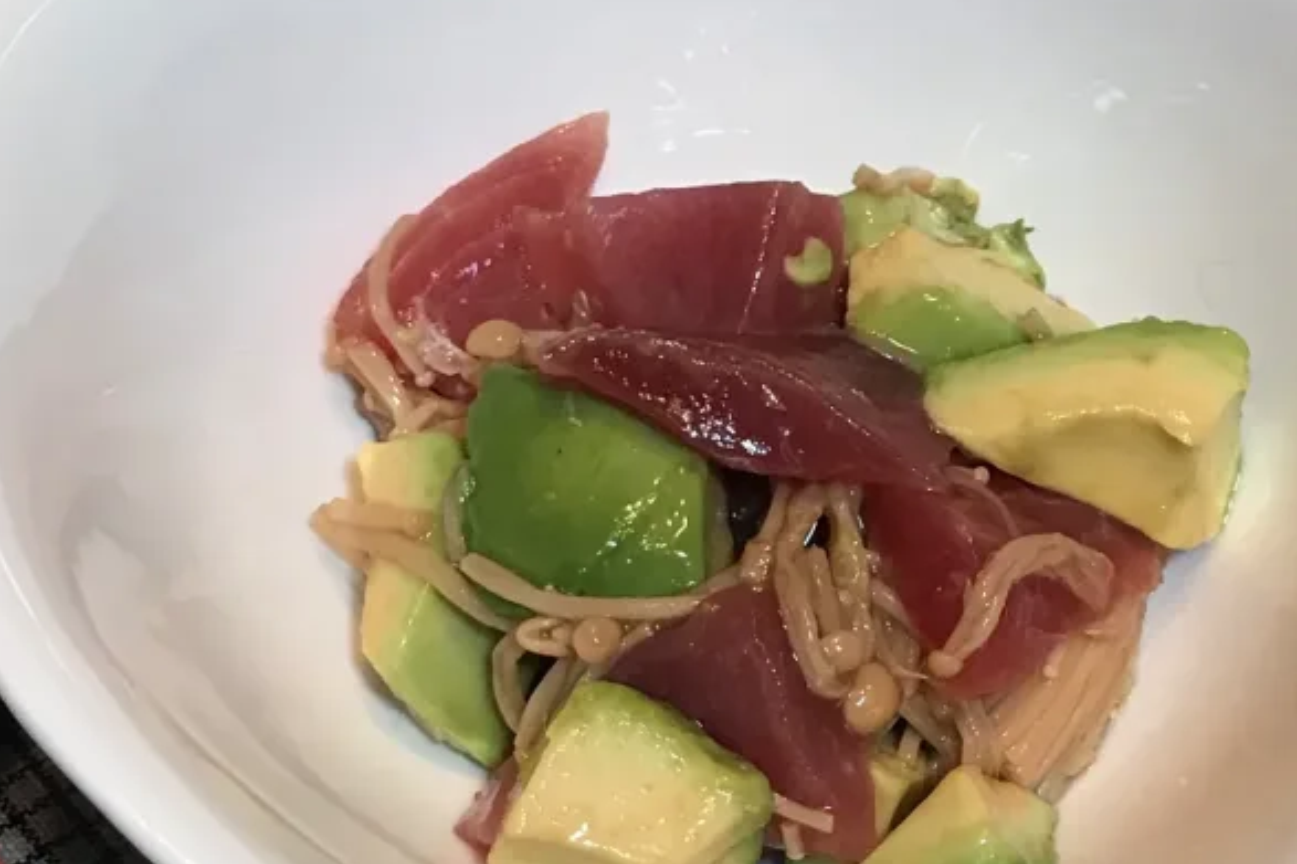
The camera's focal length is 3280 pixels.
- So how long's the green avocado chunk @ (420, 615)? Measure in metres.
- 0.04 m
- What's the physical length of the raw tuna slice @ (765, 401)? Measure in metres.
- 0.04 m
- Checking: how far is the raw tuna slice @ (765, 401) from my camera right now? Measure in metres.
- 0.35 m
